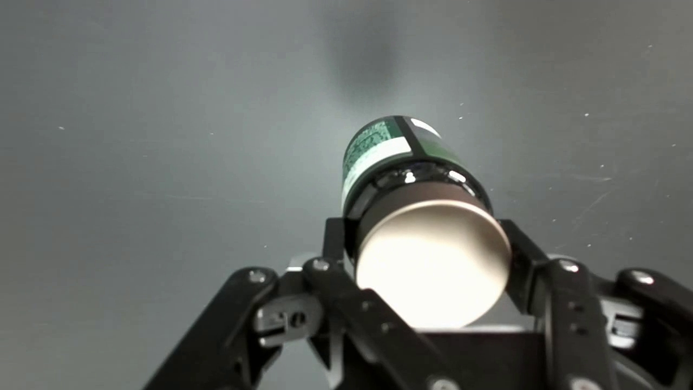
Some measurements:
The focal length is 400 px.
From where the picture was taken, the tabletop at pixel (163, 163) is about 39.4 centimeters away.
Seen from the camera, the surface at (314, 95) lies at a depth of 37.0 centimeters.
From where the picture was taken, the bottle at pixel (433, 265) is about 14.6 centimeters away.
Of the surface at (49, 67) and the surface at (276, 366), nearest the camera position is the surface at (49, 67).
The surface at (345, 115) is at a depth of 37.8 centimeters.
Looking through the camera, the surface at (275, 128) is about 38.1 centimeters away.
Looking through the camera, the surface at (70, 72) is about 35.5 centimeters away.
